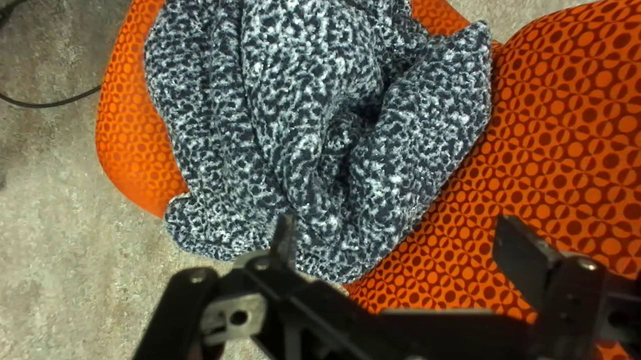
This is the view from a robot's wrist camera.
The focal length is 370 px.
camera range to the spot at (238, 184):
366mm.
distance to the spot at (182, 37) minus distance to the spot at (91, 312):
-711mm.
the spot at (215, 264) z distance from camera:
1150mm.
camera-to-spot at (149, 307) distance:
1151mm.
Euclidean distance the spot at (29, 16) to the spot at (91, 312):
838mm.
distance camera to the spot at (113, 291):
1122mm.
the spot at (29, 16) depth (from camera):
895mm.
